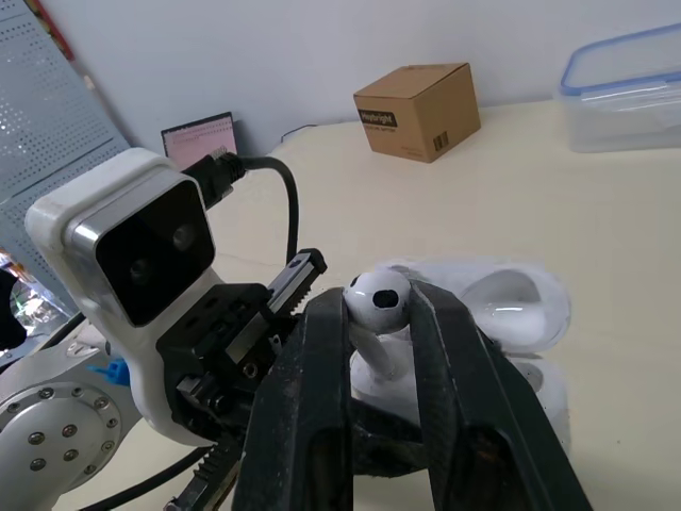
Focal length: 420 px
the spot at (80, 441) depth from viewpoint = 19.7 cm
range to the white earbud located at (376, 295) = 9.5 cm
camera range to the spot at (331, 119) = 82.2 cm
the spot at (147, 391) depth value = 15.8 cm
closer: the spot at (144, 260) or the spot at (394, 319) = the spot at (394, 319)
